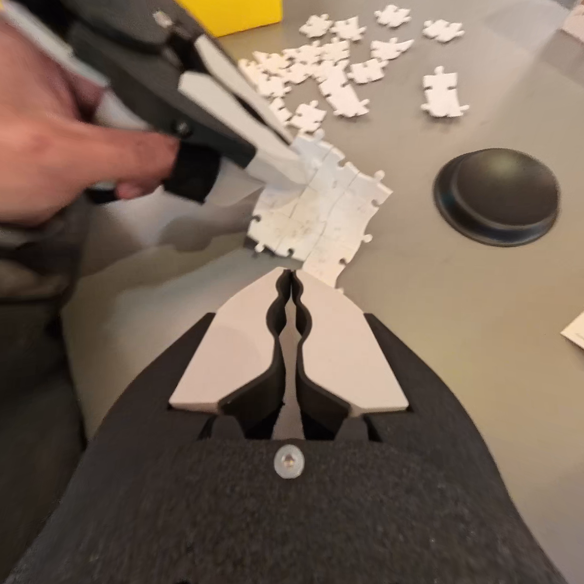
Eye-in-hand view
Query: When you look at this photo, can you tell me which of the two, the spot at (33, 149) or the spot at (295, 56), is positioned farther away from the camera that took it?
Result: the spot at (295, 56)
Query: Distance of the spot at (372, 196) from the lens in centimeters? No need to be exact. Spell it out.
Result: seventeen centimetres
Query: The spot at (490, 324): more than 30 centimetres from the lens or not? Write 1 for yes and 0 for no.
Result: 0
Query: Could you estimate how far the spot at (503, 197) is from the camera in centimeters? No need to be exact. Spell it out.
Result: eighteen centimetres
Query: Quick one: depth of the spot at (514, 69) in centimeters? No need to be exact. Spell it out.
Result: twenty-four centimetres
